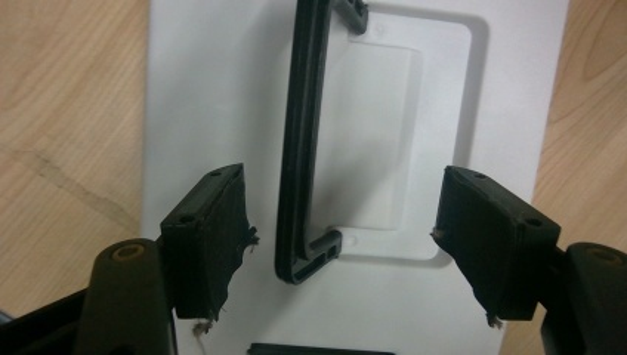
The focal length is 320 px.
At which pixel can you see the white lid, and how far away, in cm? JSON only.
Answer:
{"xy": [222, 111], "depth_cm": 13.7}

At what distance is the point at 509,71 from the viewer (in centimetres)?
14.0

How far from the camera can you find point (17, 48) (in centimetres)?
15.9

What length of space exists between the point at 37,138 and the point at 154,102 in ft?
0.264

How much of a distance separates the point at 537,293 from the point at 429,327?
0.095m

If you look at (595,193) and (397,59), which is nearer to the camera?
(397,59)

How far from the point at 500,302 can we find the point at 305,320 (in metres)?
0.100

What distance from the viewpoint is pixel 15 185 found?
167mm

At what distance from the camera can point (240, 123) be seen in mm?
138

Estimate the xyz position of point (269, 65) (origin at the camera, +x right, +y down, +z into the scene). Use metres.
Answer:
(-0.019, -0.047, 0.136)

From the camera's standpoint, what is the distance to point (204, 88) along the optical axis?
13.6 cm

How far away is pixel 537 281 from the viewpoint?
71 millimetres

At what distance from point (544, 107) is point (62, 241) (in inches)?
9.78

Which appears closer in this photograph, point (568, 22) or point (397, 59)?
point (397, 59)

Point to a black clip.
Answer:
(308, 349)

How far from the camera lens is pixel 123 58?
160 mm

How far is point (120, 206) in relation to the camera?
169mm

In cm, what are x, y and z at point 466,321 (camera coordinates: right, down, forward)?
(7.4, 7.0, 15.5)

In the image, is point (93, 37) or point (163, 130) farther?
point (93, 37)
